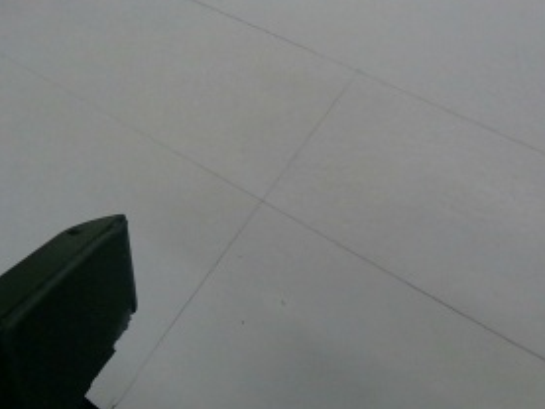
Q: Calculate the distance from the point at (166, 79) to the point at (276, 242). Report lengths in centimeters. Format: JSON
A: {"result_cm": 11.6}
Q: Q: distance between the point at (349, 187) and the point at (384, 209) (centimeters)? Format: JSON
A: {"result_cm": 2.0}
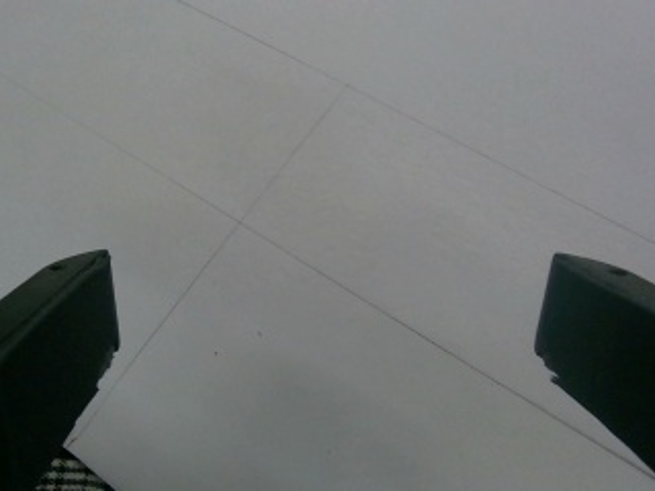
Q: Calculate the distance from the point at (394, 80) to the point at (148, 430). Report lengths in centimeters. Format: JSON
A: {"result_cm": 19.9}
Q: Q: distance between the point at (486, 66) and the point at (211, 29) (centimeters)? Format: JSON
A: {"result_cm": 14.8}
